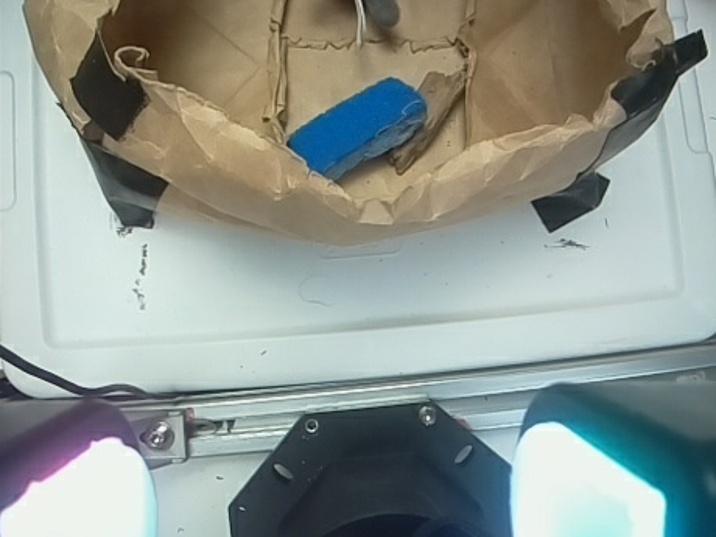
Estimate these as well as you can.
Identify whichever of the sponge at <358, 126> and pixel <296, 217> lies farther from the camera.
The sponge at <358, 126> sits farther back.
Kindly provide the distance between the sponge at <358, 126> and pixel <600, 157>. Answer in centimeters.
My estimate is 11.5 centimeters.
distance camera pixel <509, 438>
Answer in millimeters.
It's about 285 millimeters away.
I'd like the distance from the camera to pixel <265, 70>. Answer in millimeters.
It's about 282 millimeters away.
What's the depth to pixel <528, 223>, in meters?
Roughly 0.289 meters from the viewpoint.
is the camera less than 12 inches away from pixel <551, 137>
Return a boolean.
True
